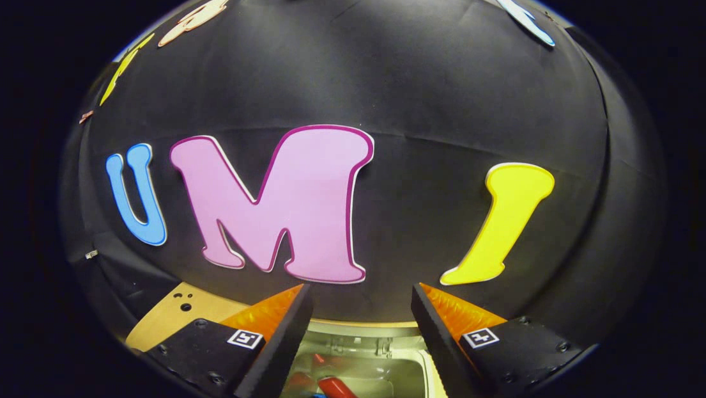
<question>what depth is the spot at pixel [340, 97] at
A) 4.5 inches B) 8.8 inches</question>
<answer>B</answer>
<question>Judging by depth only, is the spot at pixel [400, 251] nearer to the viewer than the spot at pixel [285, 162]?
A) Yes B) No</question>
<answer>B</answer>
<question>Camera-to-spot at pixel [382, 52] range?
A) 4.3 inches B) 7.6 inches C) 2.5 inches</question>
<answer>B</answer>
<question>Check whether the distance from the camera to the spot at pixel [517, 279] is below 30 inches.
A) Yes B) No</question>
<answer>A</answer>
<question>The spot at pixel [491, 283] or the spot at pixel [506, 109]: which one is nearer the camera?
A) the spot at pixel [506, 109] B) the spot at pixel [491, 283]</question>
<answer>A</answer>
